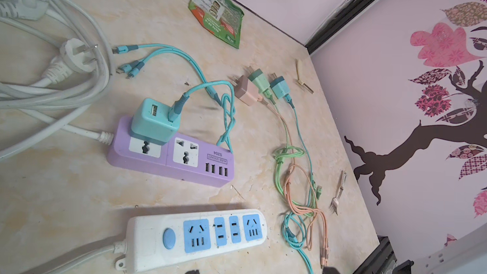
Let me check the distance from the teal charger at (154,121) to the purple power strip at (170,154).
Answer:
around 5.8 centimeters
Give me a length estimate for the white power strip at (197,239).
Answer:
around 18.8 centimeters
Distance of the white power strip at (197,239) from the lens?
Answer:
around 26.3 centimeters
